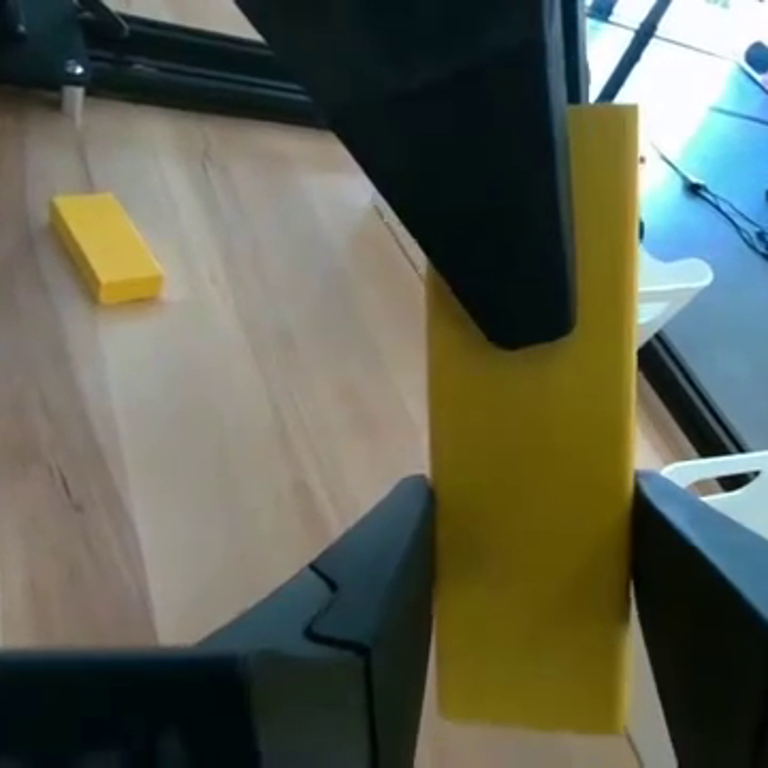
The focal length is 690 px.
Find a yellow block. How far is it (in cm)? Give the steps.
Position in the image: (530, 408)
Opposite edges: (432, 419), (632, 419)
Size in the image = 632 - 432 = 200 px
Real size ≈ 2.9 cm
Distance from the camera = focal length · real size / size in the image = 690 · 2.9 / 200 = 10.0 cm
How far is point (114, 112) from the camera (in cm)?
41.4
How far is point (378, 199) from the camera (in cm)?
46.3
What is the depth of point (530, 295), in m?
0.090
